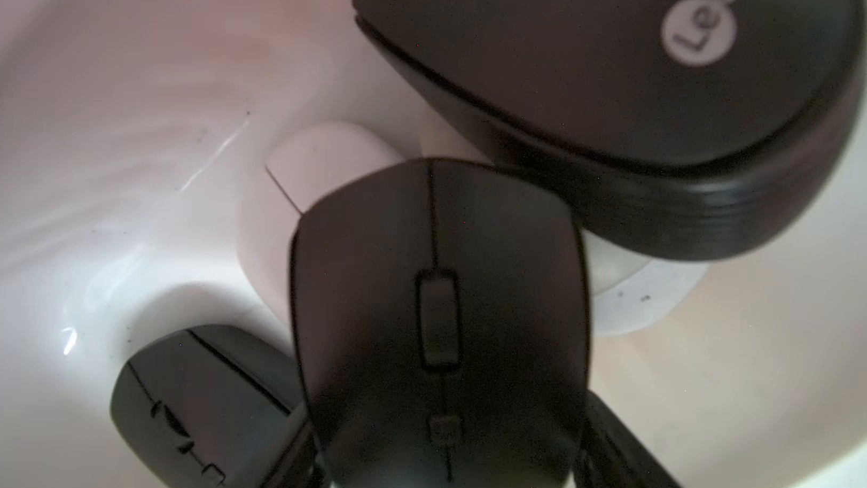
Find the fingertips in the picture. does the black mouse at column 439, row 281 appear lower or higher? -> The black mouse at column 439, row 281 is higher in the picture.
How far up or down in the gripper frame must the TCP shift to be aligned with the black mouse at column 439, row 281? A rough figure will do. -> 47 mm up.
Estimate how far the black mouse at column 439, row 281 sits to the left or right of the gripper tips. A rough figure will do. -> 2 mm to the left, roughly.
